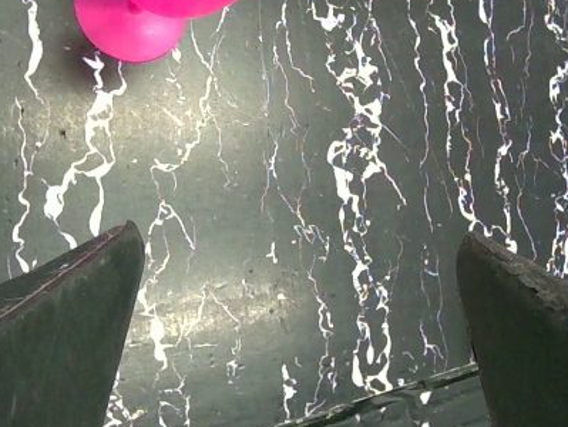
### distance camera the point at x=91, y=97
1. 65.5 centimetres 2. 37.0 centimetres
2

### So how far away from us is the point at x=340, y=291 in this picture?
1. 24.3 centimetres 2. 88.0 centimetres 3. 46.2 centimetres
3

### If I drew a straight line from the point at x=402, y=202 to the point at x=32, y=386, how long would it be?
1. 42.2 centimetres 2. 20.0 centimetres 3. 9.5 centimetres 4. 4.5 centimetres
1

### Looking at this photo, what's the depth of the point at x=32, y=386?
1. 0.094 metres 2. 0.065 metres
1

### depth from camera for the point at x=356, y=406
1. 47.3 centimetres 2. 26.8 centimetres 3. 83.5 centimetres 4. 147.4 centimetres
1

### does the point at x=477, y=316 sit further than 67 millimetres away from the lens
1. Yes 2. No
1

